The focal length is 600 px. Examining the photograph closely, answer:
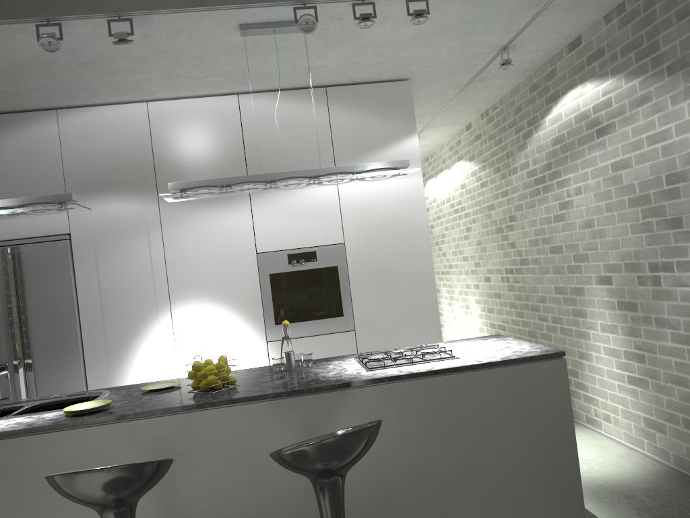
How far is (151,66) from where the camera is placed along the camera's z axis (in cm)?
396

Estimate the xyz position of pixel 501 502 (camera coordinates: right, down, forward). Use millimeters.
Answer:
(762, 1185, 2907)

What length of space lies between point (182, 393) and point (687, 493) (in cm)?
290

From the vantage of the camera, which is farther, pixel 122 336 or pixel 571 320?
pixel 571 320

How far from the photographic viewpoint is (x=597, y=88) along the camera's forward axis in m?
4.19

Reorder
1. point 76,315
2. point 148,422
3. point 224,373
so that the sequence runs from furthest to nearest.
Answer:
point 76,315, point 224,373, point 148,422

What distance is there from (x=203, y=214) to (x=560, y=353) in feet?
9.41

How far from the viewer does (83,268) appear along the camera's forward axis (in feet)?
14.9

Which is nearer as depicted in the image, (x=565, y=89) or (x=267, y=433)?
(x=267, y=433)

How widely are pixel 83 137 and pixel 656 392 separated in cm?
448

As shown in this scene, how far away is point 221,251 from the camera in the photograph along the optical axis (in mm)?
4659

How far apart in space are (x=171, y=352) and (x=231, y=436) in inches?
78.7

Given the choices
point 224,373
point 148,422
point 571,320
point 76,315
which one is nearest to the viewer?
point 148,422

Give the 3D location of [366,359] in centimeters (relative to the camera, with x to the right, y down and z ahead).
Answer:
(12, 57, 339)

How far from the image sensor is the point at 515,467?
292 cm

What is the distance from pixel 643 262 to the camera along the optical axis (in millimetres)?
3897

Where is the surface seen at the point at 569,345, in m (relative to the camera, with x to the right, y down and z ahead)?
(1.89, 0.73, 5.05)

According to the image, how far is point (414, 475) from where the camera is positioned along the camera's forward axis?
286cm

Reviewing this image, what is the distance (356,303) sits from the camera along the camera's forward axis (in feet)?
15.6

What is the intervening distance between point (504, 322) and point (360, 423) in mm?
3960

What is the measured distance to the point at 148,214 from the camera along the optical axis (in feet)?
15.1

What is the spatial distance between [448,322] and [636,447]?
14.5 feet

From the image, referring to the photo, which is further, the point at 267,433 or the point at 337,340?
the point at 337,340
